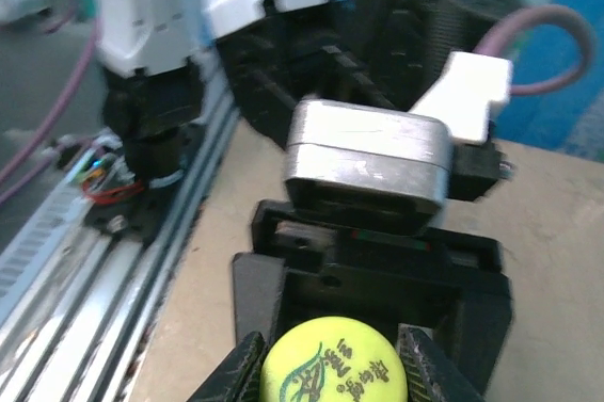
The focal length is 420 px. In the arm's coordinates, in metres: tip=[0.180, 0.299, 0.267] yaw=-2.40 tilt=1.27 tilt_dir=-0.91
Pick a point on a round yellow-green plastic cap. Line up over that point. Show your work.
Round yellow-green plastic cap: at (334, 383)
Going straight down, the gripper lands at: (335, 352)
Error right in the picture ≈ -0.004 m
Error up in the picture ≈ -0.013 m
Picture right, in the arm's axes = (cos(yaw), sin(yaw)) = (cos(-2.40), sin(-2.40)) = (-0.737, -0.675)
Picture up, in the arm's axes = (-sin(yaw), cos(yaw)) = (0.675, -0.737)
Move = error right × picture right + error up × picture up = -0.004 × (-0.737, -0.675) + (-0.013) × (0.675, -0.737) = (-0.006, 0.012) m
New position = tip + move = (0.180, 0.299) + (-0.006, 0.012) = (0.174, 0.311) m
Distance to move = √((-0.006)² + 0.012²) = 0.013 m
Lined up to begin with (within 0.02 m)? 0.013 < 0.02, so yes
